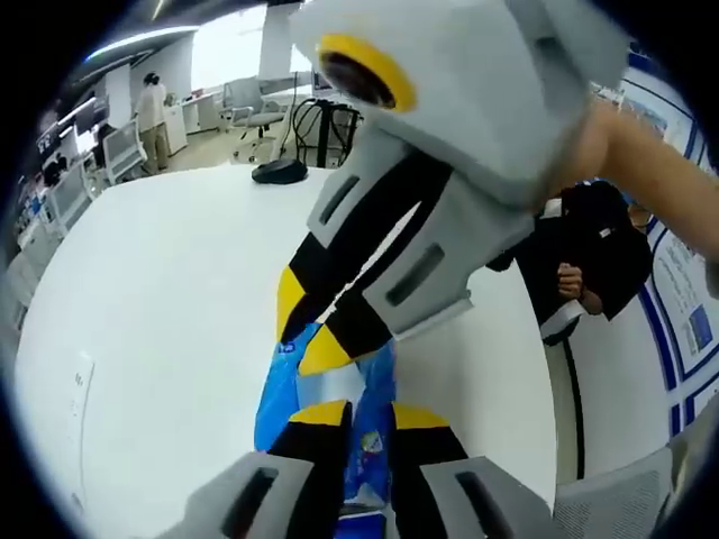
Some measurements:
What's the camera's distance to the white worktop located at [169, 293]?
About 21 centimetres
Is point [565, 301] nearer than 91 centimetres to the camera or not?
Yes
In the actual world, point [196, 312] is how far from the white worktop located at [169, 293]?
About 6 centimetres
